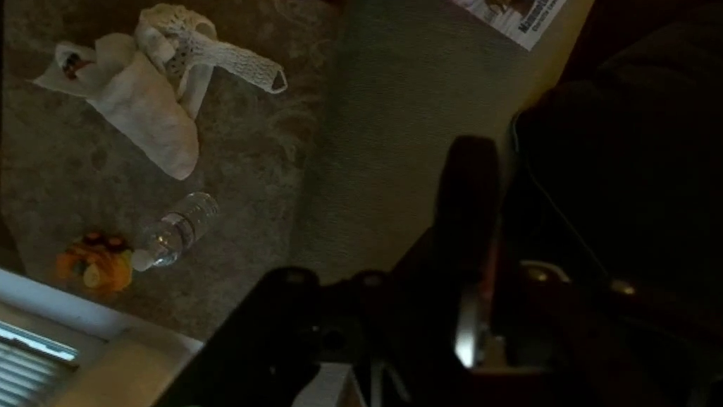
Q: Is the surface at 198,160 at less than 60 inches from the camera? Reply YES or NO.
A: YES
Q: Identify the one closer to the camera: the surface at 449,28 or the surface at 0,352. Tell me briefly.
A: The nearer one is the surface at 449,28.
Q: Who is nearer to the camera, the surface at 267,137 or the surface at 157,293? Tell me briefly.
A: The surface at 267,137 is closer.
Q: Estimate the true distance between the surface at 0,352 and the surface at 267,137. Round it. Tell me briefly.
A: About 27 inches.
